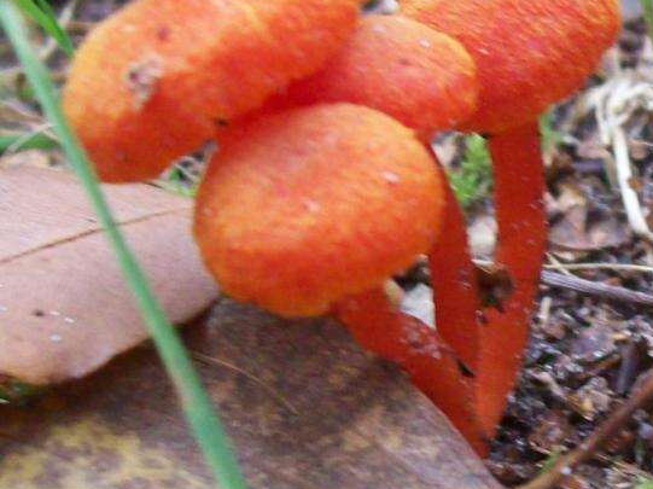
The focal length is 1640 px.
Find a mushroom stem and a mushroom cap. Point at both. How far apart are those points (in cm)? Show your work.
Mushroom stem: at (517, 262), depth ≈ 13.7 cm
Mushroom cap: at (214, 41), depth ≈ 11.1 cm
Difference in the image plane ≈ 2.6 cm
Depth difference = 13.7 - 11.1 = 2.6 cm
Straight-line distance = √(difference in the image plane² + depth difference²) = √(2.6² + 2.6²) = 3.7 cm
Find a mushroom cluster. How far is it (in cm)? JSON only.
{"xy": [354, 128], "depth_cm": 11.4}
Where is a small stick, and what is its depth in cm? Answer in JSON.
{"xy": [652, 378], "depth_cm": 11.8}
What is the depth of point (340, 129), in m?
0.113
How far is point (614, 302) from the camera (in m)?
0.151
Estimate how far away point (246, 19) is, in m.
0.111
